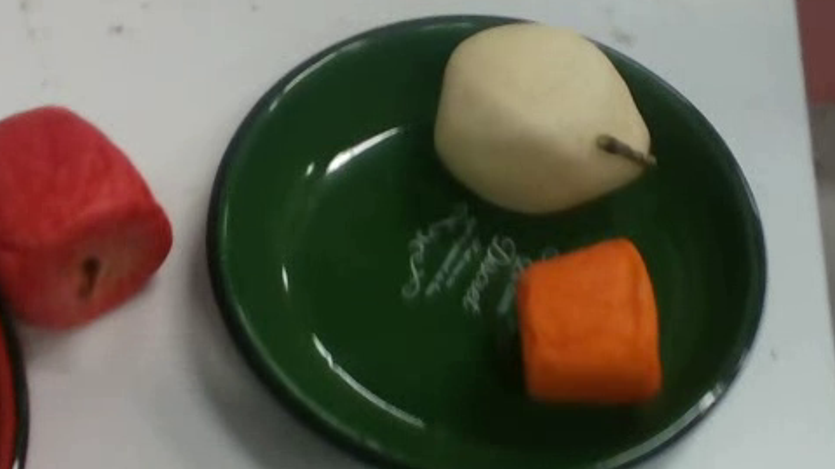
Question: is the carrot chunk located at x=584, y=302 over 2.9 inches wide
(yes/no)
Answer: no

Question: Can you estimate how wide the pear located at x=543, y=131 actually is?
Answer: About 3.1 inches.

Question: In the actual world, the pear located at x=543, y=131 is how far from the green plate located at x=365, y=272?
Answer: 3.7 inches

